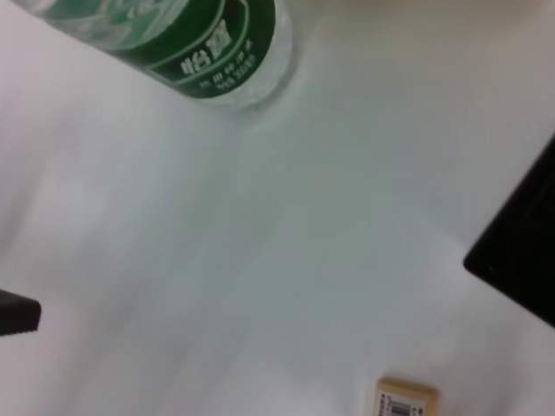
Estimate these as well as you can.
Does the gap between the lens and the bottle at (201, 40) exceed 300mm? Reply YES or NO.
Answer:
NO
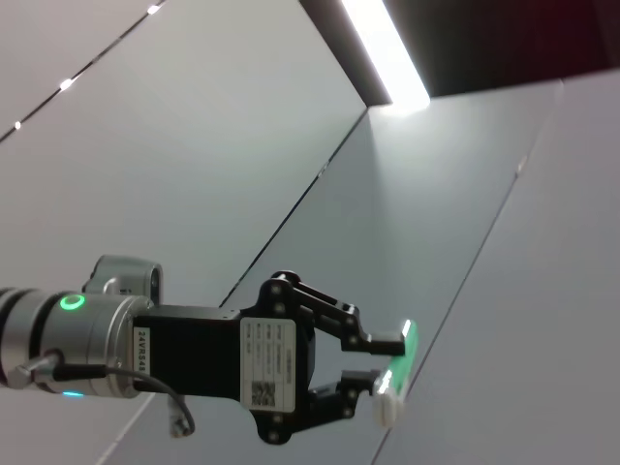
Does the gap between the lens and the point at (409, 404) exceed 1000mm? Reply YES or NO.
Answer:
NO
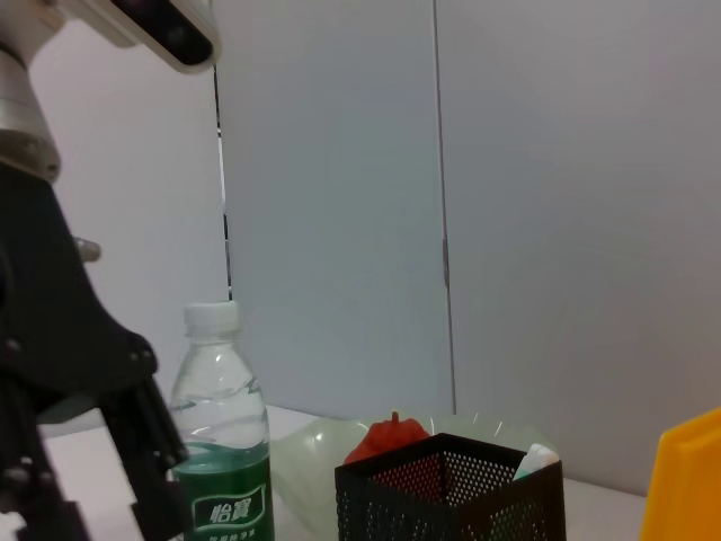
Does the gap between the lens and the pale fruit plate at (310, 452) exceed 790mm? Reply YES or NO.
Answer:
NO
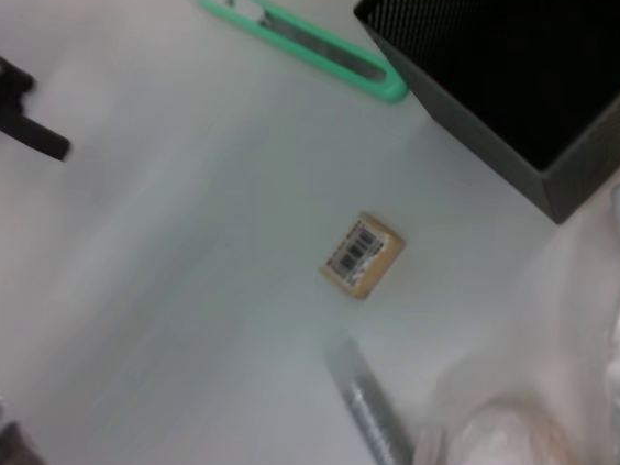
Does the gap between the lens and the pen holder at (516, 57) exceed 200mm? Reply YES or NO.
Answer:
YES
